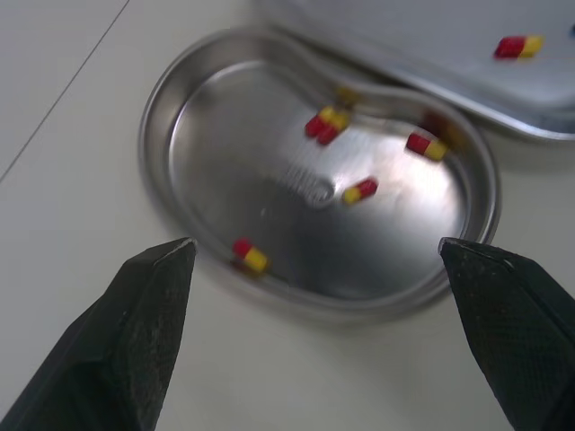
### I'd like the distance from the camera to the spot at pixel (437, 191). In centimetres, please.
16.9 centimetres

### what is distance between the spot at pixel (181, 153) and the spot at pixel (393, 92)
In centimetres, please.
12.2 centimetres

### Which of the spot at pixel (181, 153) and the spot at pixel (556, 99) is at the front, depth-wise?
The spot at pixel (556, 99)

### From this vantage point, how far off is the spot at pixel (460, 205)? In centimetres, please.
16.4 centimetres

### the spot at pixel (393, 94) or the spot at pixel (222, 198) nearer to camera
The spot at pixel (393, 94)

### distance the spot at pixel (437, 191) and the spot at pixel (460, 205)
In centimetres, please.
1.2 centimetres

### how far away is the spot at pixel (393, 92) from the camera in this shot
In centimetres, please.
16.8 centimetres

